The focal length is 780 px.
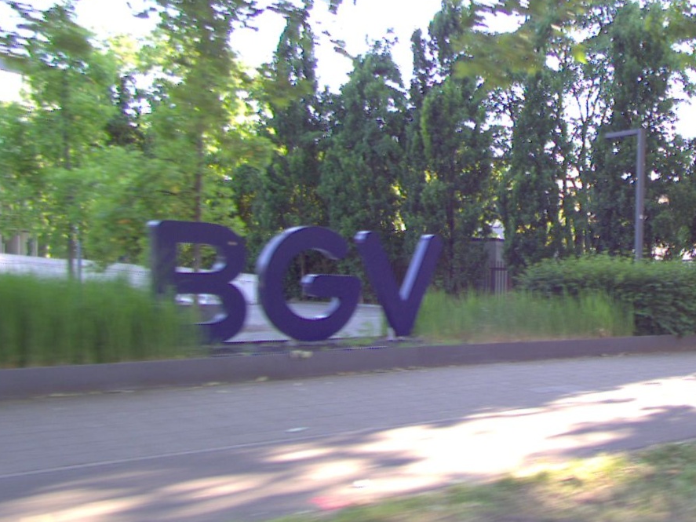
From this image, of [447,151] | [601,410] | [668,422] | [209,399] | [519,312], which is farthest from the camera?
[447,151]

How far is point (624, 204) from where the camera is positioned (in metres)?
21.9

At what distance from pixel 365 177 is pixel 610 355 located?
739 inches

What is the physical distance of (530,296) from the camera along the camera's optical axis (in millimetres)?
13011

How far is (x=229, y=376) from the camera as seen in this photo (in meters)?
9.44

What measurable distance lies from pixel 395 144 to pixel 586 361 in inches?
722

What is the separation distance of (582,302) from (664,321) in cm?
169

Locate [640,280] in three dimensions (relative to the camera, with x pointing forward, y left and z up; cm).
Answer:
(1385, -543, -33)

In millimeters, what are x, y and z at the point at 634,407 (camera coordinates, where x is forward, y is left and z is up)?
(7565, -2925, -1436)

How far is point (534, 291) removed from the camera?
13.0m

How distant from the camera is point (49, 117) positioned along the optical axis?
841 inches

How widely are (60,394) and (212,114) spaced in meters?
3.13

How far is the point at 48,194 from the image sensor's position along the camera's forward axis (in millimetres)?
21076

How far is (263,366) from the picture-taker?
9655 millimetres

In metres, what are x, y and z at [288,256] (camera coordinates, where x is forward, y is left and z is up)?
(10.93, 0.77, 0.05)

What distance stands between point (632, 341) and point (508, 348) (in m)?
3.01

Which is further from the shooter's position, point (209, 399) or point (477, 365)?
point (477, 365)

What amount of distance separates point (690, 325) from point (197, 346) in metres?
9.37

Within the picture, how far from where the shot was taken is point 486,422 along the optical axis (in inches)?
270

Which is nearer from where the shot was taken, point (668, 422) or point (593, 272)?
point (668, 422)

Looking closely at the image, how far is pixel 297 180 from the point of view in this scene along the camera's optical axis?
3342 cm

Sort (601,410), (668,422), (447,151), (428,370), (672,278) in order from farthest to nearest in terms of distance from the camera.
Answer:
(447,151)
(672,278)
(428,370)
(601,410)
(668,422)

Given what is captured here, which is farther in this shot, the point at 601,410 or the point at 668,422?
the point at 601,410
